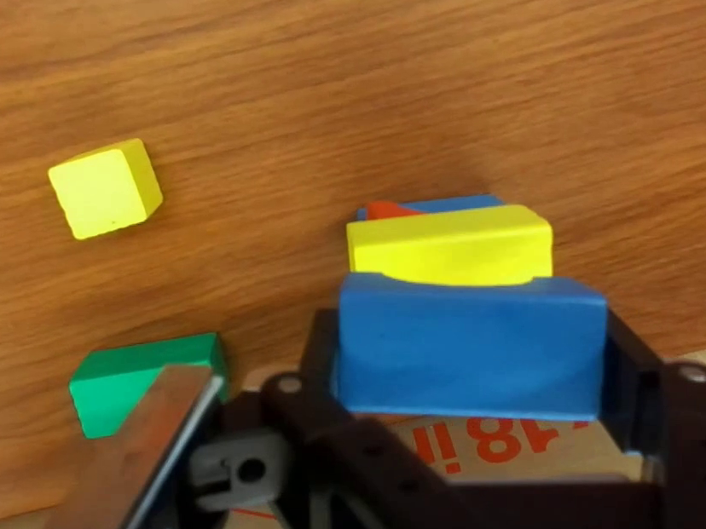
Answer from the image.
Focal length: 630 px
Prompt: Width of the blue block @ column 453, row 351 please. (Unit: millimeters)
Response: approx. 31 millimeters

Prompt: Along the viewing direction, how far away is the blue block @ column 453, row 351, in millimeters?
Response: approx. 146 millimeters

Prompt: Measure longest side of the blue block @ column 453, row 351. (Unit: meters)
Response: approx. 0.061 meters

